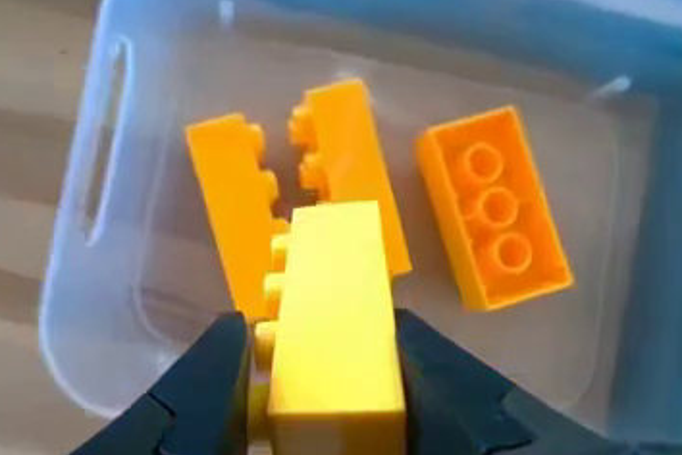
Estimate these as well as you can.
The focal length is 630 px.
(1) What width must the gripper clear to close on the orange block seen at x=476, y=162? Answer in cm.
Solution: 3.6
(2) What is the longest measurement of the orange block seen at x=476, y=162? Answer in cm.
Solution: 6.3
